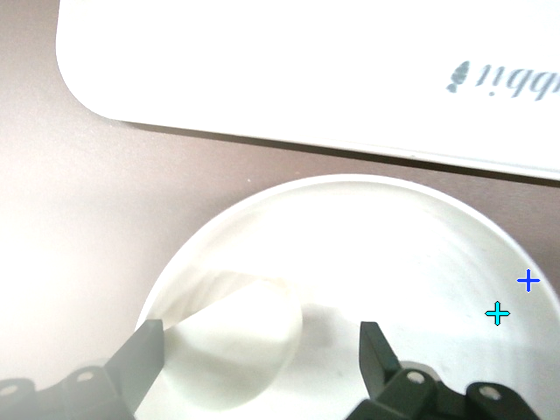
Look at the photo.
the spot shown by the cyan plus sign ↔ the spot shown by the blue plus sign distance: 2 cm
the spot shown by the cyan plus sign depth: 16 cm
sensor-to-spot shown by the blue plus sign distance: 15 cm
